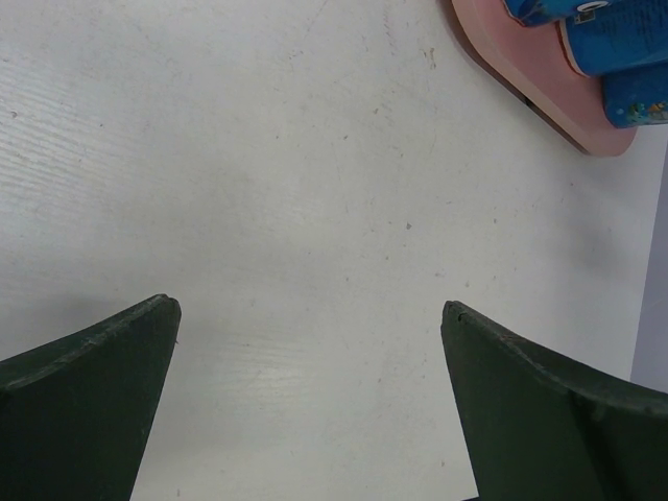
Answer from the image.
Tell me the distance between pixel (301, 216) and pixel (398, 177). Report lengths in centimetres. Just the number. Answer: 9.0
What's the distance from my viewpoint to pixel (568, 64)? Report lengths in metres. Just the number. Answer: 0.424
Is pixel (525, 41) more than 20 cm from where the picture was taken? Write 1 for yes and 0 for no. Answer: 1
